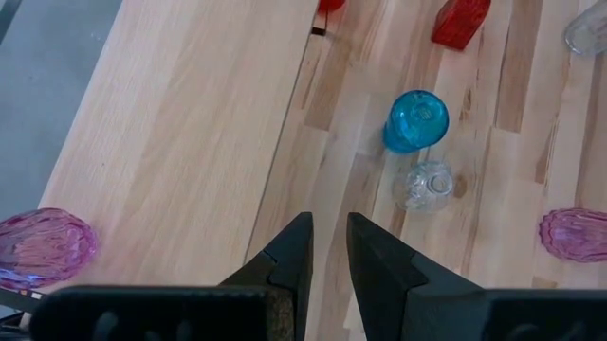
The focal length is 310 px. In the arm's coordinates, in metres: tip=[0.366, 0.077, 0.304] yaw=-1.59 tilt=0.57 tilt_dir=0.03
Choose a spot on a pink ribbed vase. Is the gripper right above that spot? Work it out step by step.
Pink ribbed vase: at (47, 240)
Where the gripper would land: (321, 237)
Error right in the picture ≈ -0.205 m
Error up in the picture ≈ -0.005 m
Picture right, in the arm's axes = (cos(yaw), sin(yaw)) = (cos(-1.59), sin(-1.59)) = (-0.019, -1.000)
Picture up, in the arm's axes = (-sin(yaw), cos(yaw)) = (1.000, -0.019)
Move = error right * picture right + error up * picture up = -0.205 * (-0.019, -1.000) + (-0.005) * (1.000, -0.019) = (-0.001, 0.205) m
Goal = tip + move = (0.366, 0.077) + (-0.001, 0.205) = (0.365, 0.282) m
Distance to move = sqrt((-0.001)^2 + 0.205^2) = 0.205 m
Lined up (within 0.02 m)? 0.205 >= 0.02, so no
